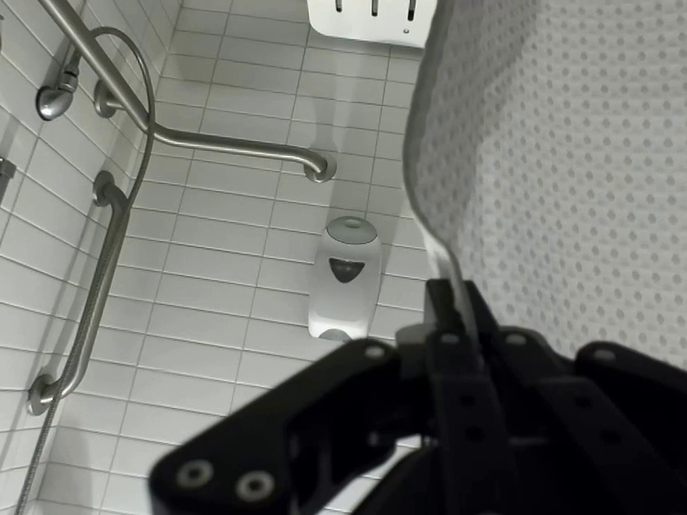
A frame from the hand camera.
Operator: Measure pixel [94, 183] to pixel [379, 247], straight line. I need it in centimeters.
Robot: Roughly 63.6 cm.
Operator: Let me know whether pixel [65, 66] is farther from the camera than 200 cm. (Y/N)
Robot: N
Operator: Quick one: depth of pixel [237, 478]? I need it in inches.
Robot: It's 3.3 in away.
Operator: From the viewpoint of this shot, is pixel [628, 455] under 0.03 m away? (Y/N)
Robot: N
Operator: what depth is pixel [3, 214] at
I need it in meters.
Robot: About 0.893 m from the camera.
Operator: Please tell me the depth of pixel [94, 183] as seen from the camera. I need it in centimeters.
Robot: That's 115.7 cm.
